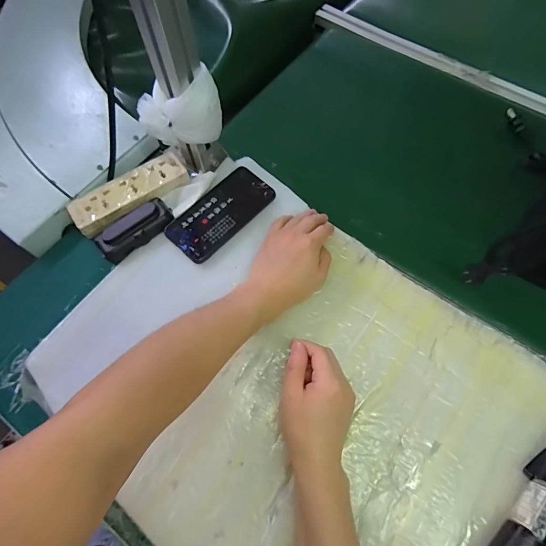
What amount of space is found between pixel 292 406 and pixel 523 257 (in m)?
0.315

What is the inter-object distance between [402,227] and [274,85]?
1.110 feet

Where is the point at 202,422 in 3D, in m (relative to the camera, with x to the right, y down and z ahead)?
(-0.079, 0.168, 0.415)

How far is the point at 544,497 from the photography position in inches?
13.75

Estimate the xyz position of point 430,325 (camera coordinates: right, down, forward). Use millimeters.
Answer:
(199, 65, 456)

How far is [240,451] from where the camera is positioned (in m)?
0.404

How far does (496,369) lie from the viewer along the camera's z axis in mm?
429

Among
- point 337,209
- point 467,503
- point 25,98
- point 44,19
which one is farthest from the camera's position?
point 44,19

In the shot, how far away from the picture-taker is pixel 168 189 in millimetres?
531

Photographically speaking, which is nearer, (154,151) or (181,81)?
(181,81)

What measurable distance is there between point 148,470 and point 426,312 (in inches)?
14.71

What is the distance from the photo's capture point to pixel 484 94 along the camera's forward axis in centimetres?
61.7

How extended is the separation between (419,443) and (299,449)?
0.146 metres

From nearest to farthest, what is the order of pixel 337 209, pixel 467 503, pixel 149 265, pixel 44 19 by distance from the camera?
pixel 467 503, pixel 149 265, pixel 337 209, pixel 44 19

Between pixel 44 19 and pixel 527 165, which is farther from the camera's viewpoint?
pixel 44 19

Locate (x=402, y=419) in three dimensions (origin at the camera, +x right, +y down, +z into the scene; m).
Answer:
(0.148, 0.166, 0.413)

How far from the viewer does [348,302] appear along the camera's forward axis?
0.470 metres

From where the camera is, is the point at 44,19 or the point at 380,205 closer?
the point at 380,205

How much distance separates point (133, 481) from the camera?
0.392m

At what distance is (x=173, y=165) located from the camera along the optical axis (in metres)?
0.542

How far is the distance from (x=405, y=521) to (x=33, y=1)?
3.466ft

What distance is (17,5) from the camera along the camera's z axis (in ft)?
2.353

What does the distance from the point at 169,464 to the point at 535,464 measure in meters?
0.388
